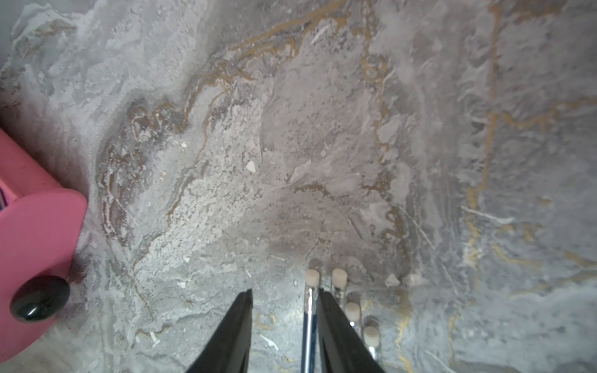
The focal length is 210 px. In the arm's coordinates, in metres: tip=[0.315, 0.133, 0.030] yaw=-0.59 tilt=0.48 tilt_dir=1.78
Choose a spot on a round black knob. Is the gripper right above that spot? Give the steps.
Round black knob: pixel (40, 298)
Going straight down, the gripper lands at: (300, 280)
Offset right in the picture ~ -0.190 m
Offset up in the picture ~ -0.038 m
Picture right, in the arm's axes = (cos(yaw), sin(yaw)) = (cos(-0.59), sin(-0.59)) = (0.831, -0.556)
Picture up, in the arm's axes = (-sin(yaw), cos(yaw)) = (0.556, 0.831)
Move = offset right * picture right + offset up * picture up = -0.190 * (0.831, -0.556) + (-0.038) * (0.556, 0.831) = (-0.179, 0.074) m
New position = tip + move = (0.315, 0.133) + (-0.179, 0.074) = (0.136, 0.207) m
Distance to move = sqrt((-0.179)**2 + 0.074**2) = 0.194 m
Lined up (within 0.02 m)? 0.194 >= 0.02, so no
